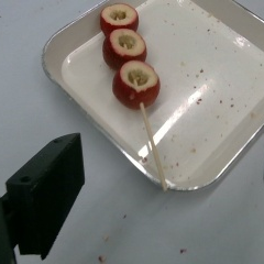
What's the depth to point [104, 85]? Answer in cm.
17.7
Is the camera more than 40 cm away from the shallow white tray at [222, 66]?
No
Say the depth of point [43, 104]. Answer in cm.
17.6
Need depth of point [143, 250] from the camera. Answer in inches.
5.4
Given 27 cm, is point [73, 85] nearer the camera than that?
Yes
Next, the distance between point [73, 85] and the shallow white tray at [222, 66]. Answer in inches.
4.5
